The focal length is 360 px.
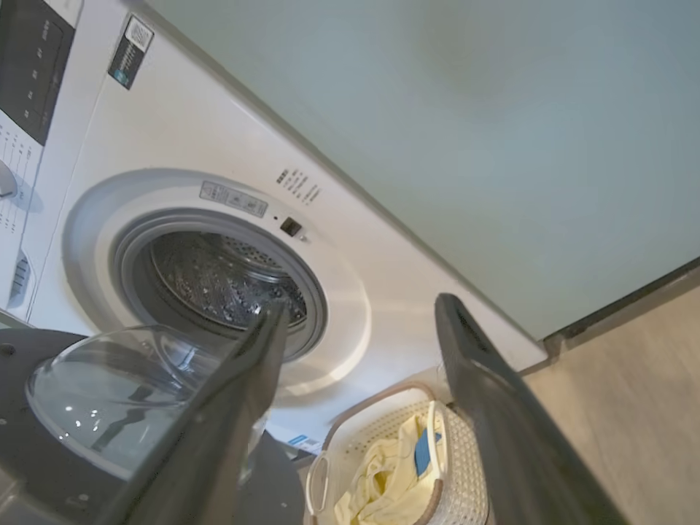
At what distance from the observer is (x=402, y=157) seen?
14.74 inches

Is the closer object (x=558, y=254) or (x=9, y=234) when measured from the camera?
(x=558, y=254)

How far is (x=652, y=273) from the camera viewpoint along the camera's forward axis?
438 mm

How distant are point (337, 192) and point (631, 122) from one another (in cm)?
30.5

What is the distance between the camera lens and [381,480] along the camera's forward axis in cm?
57.8

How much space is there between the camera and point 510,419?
0.226 feet

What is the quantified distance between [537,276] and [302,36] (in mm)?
389

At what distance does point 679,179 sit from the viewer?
359 mm

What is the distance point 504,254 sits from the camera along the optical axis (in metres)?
0.438

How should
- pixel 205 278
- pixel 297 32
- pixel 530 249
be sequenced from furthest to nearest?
pixel 205 278
pixel 530 249
pixel 297 32

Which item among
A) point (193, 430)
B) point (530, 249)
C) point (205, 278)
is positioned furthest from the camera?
point (205, 278)

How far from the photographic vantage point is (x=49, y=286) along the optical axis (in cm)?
56.9

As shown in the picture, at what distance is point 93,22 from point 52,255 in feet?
1.156

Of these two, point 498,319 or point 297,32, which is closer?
point 297,32

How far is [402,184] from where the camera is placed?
393 mm

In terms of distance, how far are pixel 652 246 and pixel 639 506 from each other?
0.309m

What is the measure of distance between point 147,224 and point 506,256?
1.538 ft

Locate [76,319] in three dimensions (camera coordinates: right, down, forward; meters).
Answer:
(-0.466, 0.097, 0.612)

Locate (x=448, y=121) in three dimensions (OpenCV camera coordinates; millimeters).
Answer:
(98, -139, 348)

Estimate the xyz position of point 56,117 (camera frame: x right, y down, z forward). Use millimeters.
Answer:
(-324, -161, 391)

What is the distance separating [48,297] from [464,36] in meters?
0.705

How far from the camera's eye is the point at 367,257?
46.1cm

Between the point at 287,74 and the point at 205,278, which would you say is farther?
the point at 205,278
